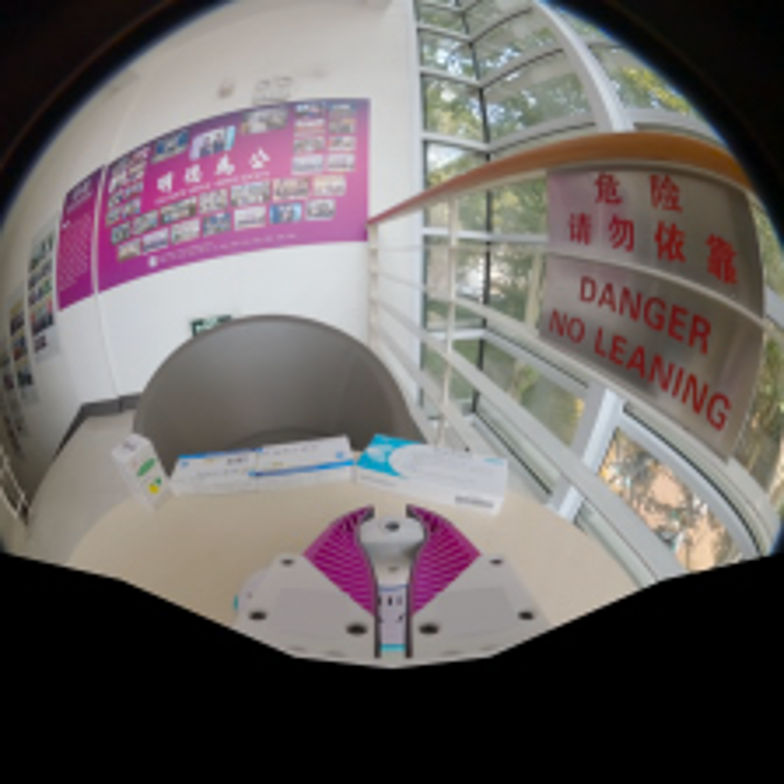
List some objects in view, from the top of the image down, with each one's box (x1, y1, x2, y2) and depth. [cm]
gray chair: [133, 315, 424, 472], 90.1 cm
green exit sign: [189, 315, 231, 336], 179.5 cm
small white box: [357, 434, 508, 514], 29.5 cm
small white box: [256, 438, 354, 490], 33.2 cm
long white box: [172, 438, 354, 497], 33.2 cm
small white box: [172, 452, 256, 497], 30.7 cm

